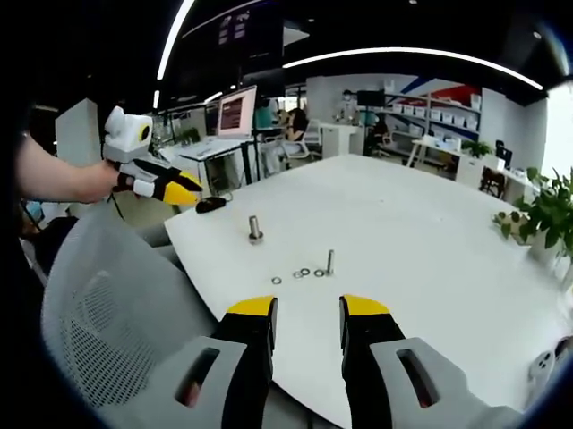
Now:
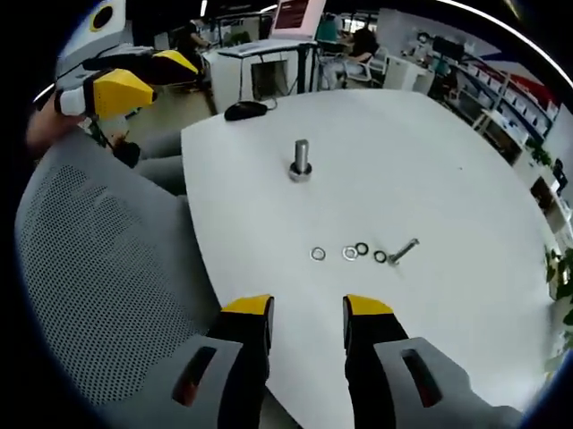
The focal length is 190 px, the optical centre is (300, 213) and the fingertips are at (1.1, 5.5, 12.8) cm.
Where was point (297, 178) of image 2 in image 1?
[255, 242]
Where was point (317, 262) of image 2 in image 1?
[276, 286]
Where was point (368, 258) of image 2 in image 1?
[311, 276]
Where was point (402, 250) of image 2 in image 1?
[328, 263]
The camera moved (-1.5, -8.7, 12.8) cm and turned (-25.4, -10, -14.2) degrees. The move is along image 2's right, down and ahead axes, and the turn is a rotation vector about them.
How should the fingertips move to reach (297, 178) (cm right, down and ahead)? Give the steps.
Same point in image 1: (255, 242)
Lens distortion: small
Without the rotation = (255, 242) rotated by (25.4, 10, 14.2) degrees = (293, 149)
Shift in y = 149 − 178 = -29 px
Pixels from centre = 149 − 213 = -64 px
Depth = (focal length × move down − pixels from centre × move ahead) / shift = (190 × (-8.7) − (-64) × 12.8) / (-29) = (-1653 − (-819.2)) / (-29) = -833.8 / (-29) = 28.8 cm
Right of the camera = (x − centre x) × depth / focal length = (297 − 300) × 28.8 / 190 = -0.5 cm
Down from the camera = (y − centre y) × depth / focal length = (178 − 213) × 28.8 / 190 = -5.3 cm
From the fingertips = (right, down, depth) − fingertips = (-0.5, -5.3, 28.8) − (1.1, 5.5, 12.8) = (-1.6, -10.8, 16.0) cm
Between the fingers? no
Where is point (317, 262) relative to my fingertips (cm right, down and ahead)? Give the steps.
Same point in image 1: (276, 286)
Lens distortion: small
Without the rotation = (276, 286) rotated by (25.4, 10, 14.2) degrees = (304, 195)
Shift in y = 195 − 262 = -67 px
Pixels from centre = 195 − 213 = -18 px
Depth = (focal length × move down − pixels from centre × move ahead) / shift = (190 × (-8.7) − (-18) × 12.8) / (-67) = (-1653 − (-230.4)) / (-67) = -1422.6 / (-67) = 21.2 cm
Right of the camera = (x − centre x) × depth / focal length = (317 − 300) × 21.2 / 190 = 1.9 cm
Down from the camera = (y − centre y) × depth / focal length = (262 − 213) × 21.2 / 190 = 5.5 cm
From the fingertips = (right, down, depth) − fingertips = (1.9, 5.5, 21.2) − (1.1, 5.5, 12.8) = (0.8, 0.0, 8.4) cm
Between the fingers? no
